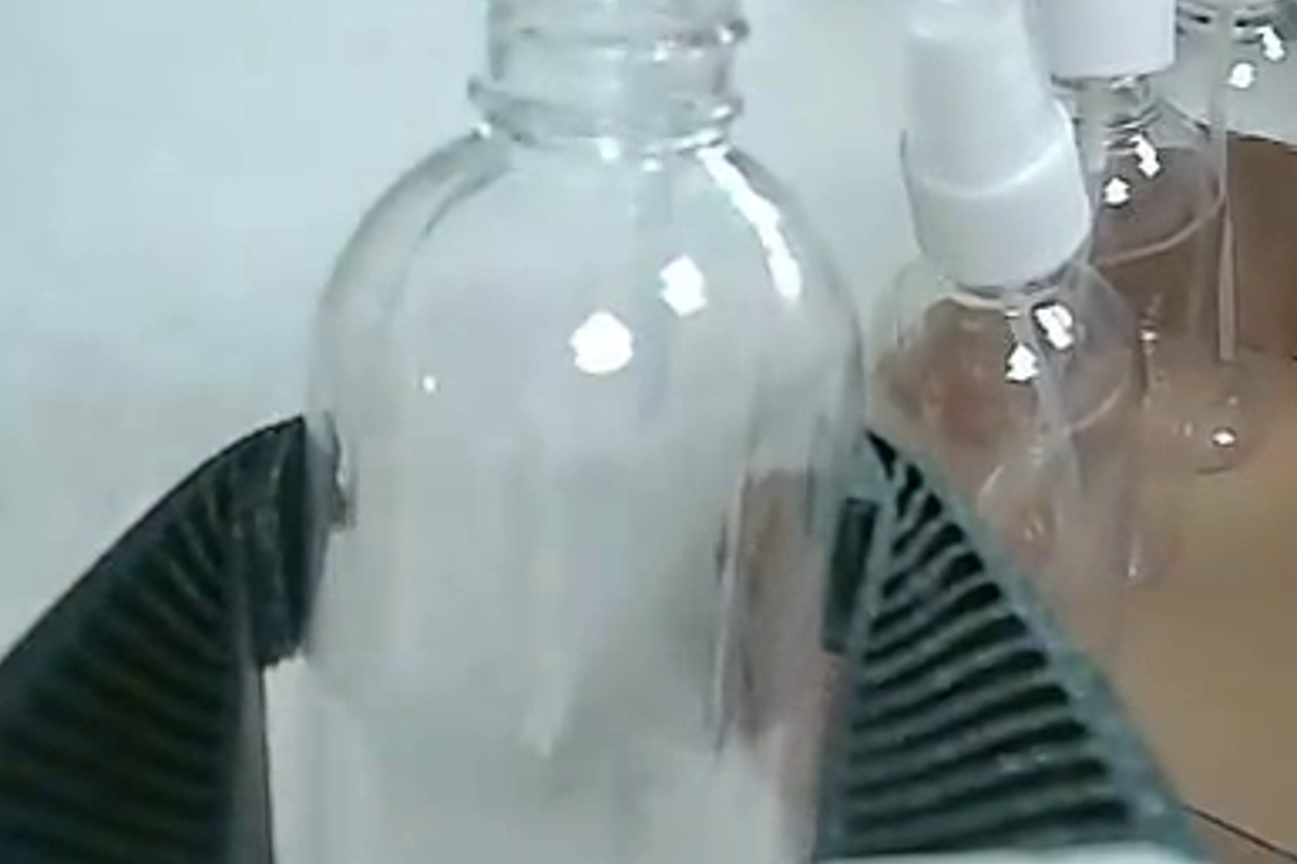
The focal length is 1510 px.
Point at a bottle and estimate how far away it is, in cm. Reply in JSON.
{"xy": [593, 381], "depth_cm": 11.2}
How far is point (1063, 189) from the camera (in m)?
0.203
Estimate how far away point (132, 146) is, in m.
0.476
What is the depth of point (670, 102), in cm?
11.2
